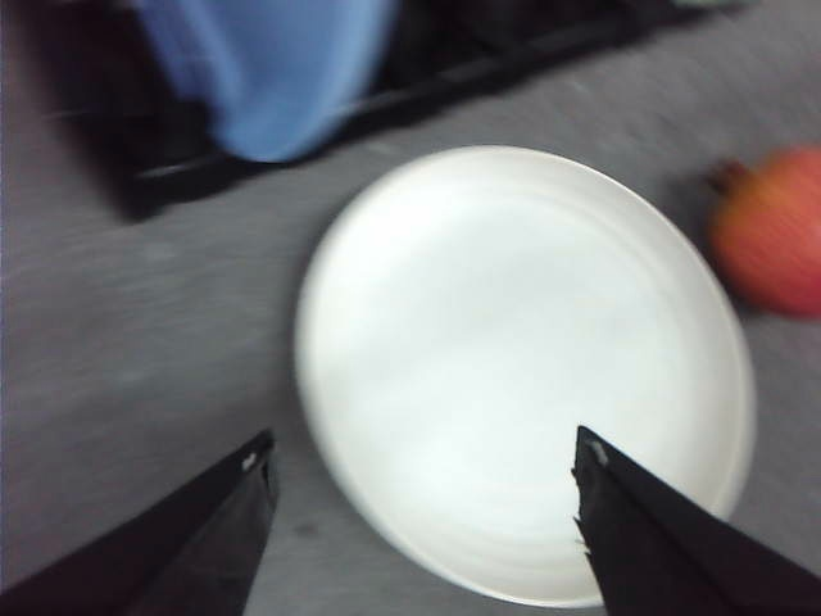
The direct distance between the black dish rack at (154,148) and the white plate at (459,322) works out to sixteen centimetres.
